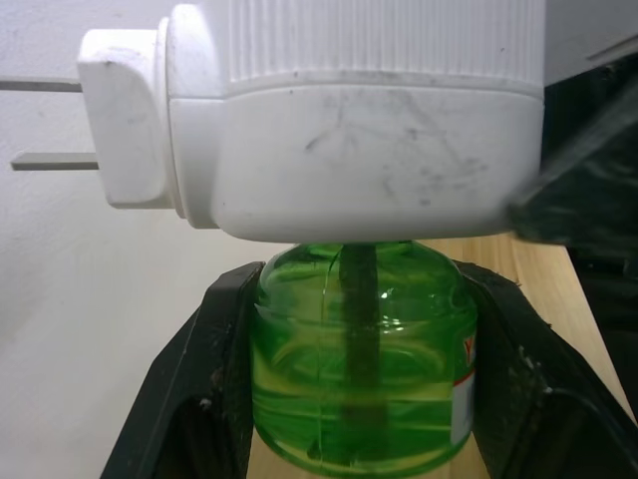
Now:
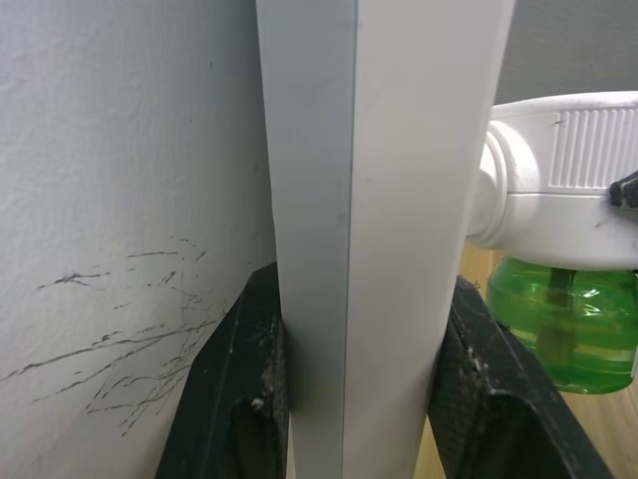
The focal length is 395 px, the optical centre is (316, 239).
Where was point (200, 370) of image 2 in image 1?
on the gripper
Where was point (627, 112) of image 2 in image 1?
out of view
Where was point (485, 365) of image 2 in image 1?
on the gripper
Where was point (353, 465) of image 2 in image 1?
out of view
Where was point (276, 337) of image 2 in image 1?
on the gripper
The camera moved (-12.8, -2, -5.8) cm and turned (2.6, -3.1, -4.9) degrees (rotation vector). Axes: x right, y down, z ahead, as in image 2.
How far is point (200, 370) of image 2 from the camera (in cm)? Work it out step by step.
Match in image 1: it moves with the camera, so can't triangulate
Estimated depth ≈ 6.1 cm
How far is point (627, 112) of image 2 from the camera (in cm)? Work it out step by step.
Match in image 1: out of view, so can't triangulate
Estimated depth ≈ 8.1 cm
